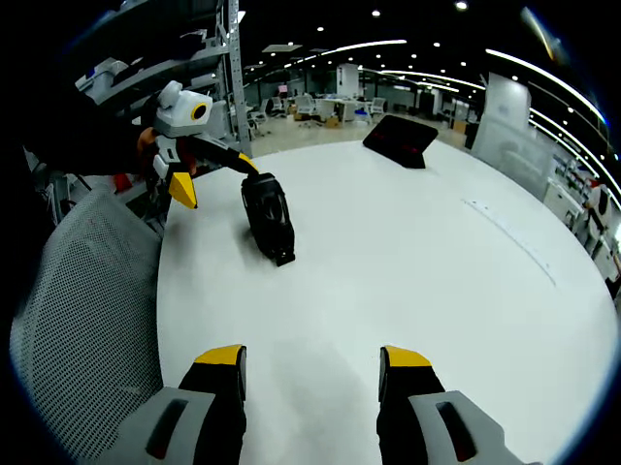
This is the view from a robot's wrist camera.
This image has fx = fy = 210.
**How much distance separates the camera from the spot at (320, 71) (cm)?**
423.5

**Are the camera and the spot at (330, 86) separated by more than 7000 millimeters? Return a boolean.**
False

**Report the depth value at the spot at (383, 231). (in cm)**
27.3

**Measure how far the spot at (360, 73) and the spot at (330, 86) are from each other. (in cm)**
100.1

